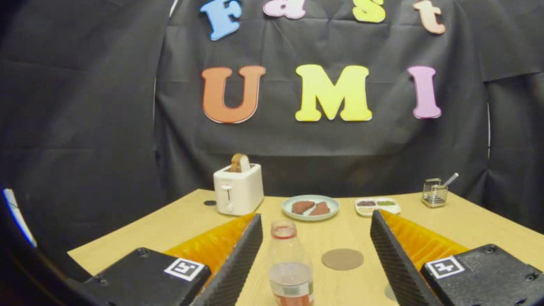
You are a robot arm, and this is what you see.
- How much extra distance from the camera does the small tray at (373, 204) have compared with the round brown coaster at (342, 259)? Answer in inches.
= 10.9
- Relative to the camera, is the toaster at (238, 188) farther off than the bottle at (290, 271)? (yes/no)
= yes
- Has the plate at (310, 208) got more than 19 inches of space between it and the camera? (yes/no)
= yes
